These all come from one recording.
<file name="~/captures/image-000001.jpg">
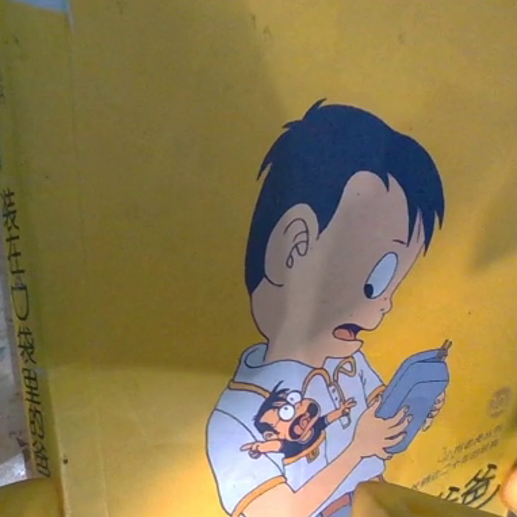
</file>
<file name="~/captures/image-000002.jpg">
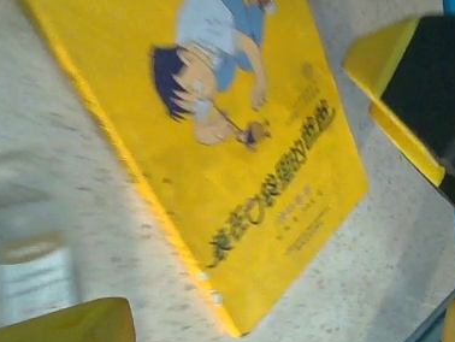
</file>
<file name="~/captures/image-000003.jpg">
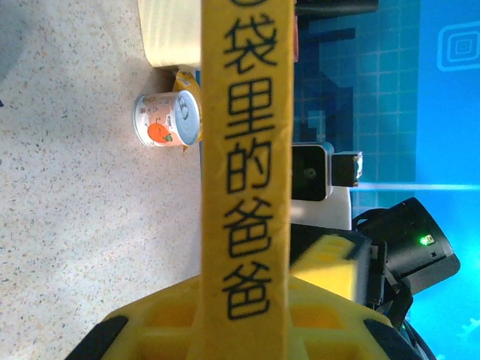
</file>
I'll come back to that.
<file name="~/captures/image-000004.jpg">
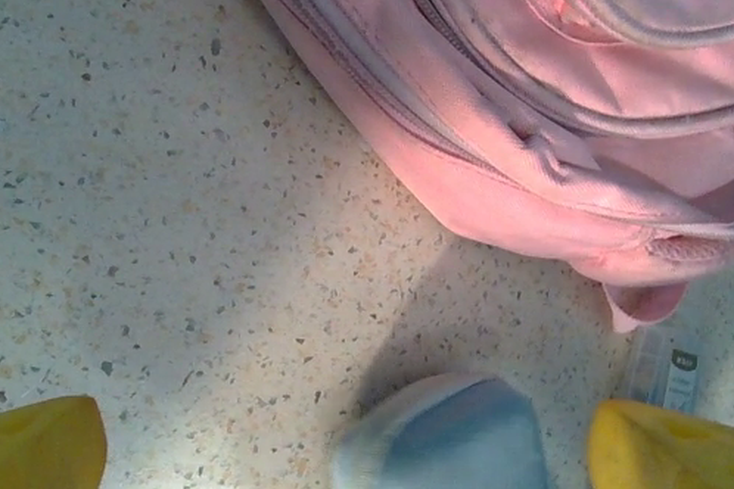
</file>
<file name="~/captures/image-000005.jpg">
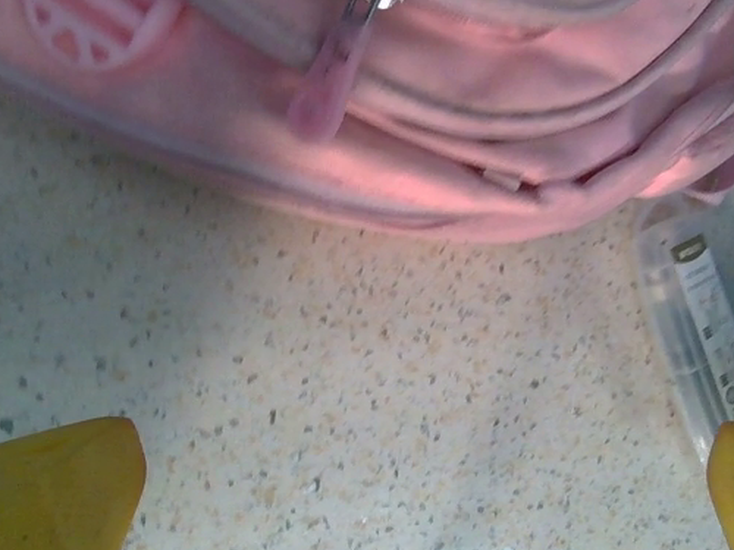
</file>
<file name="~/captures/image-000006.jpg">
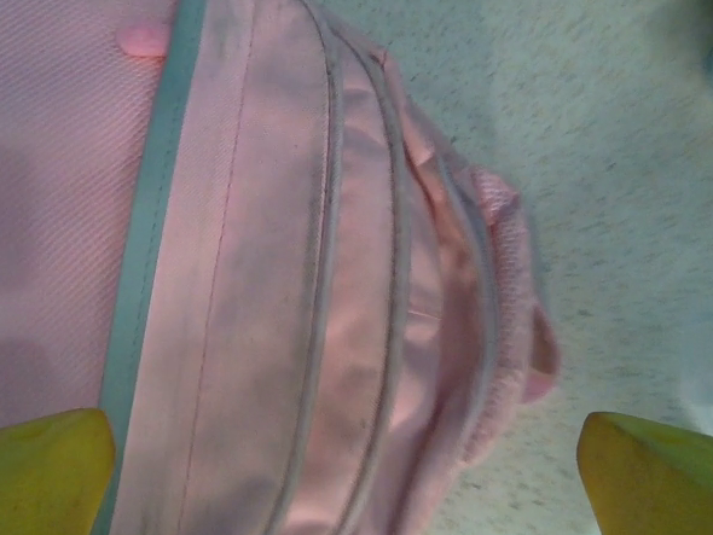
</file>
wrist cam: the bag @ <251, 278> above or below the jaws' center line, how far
up by 0.4 centimetres
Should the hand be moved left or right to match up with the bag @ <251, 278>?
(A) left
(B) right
(A)
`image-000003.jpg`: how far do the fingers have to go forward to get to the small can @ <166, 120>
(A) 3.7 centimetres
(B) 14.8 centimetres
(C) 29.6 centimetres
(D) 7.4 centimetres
(C)
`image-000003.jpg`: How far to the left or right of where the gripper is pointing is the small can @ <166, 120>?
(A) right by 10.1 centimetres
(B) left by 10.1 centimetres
(B)
